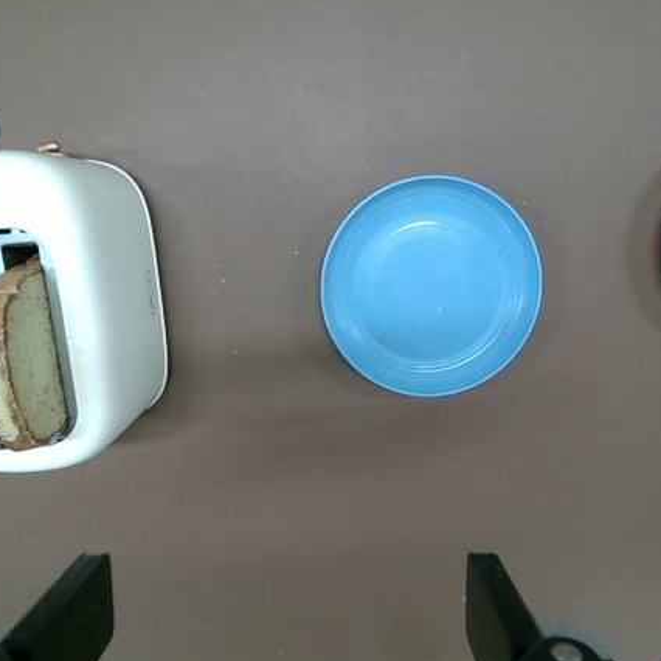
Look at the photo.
Which side should I shove the toaster at x=115, y=270 from, left or right, so it slides out of the frame across the more distant side edge?
a) right b) left
b)
Where, right or left, would the blue plate at x=432, y=283 be in a left-right mirrored copy of the picture?
a) left b) right
a)
